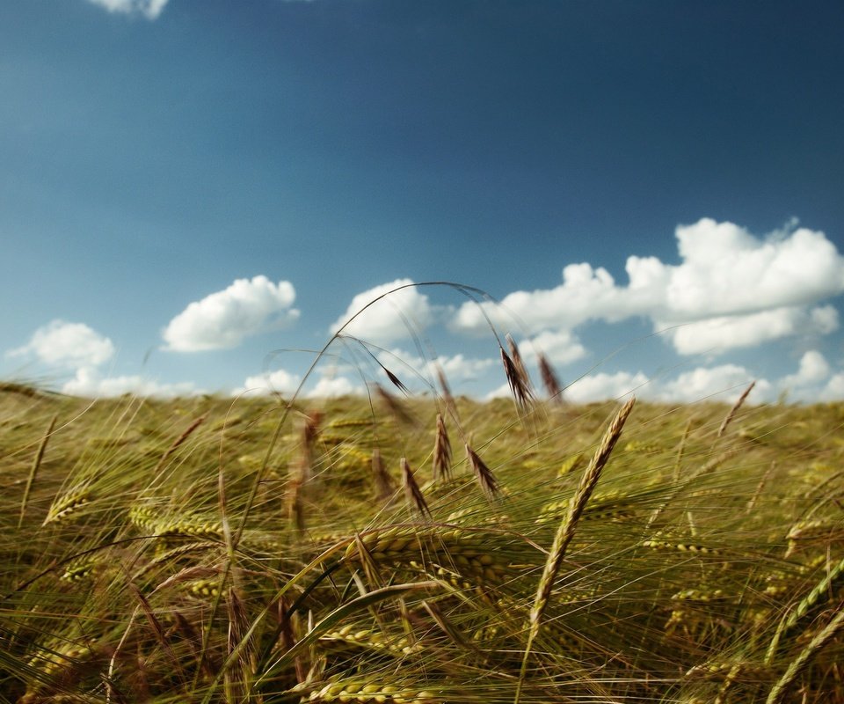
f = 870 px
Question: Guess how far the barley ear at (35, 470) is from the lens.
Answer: Its depth is about 68.7 centimeters.

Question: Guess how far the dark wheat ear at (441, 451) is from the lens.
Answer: Its depth is about 45.8 centimeters.

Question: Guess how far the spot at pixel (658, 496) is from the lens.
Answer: Its depth is about 57.0 centimeters.

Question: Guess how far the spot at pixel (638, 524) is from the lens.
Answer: Its depth is about 55.6 centimeters.

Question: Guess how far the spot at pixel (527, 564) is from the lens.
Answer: Its depth is about 49.7 centimeters.

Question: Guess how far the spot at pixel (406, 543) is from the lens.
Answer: Its depth is about 47.0 centimeters.

